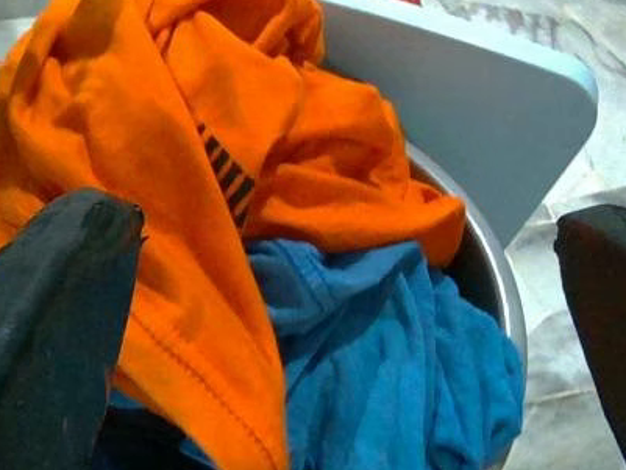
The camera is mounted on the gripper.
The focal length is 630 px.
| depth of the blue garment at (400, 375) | 27.7 centimetres |
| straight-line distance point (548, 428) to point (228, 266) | 78.0 centimetres |
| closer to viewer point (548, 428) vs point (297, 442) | point (297, 442) |
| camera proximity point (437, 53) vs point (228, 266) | point (228, 266) |
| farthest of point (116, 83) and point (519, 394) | point (519, 394) |
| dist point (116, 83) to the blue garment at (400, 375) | 16.8 centimetres |
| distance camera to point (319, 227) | 27.0 centimetres |
